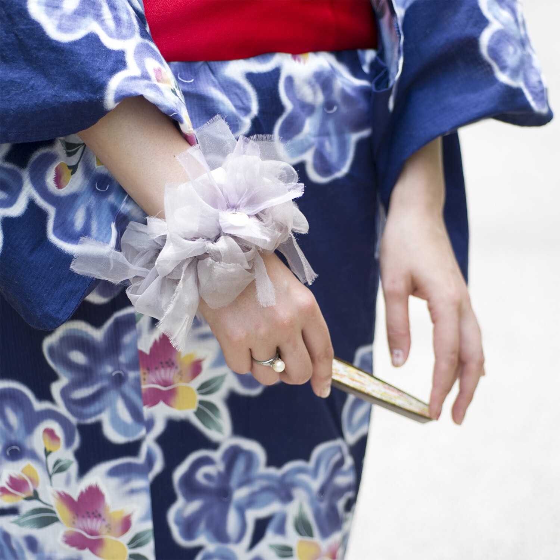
Query: Estimate the distance from the camera to the lavender scrunchie located at (208, 233). Give it in centimeters. A rough figure will do.
Result: 59
Query: Before I do anything, I need to know how wide the lavender scrunchie located at (208, 233) is. Give it in centimeters. A rough figure will do.
Result: 14
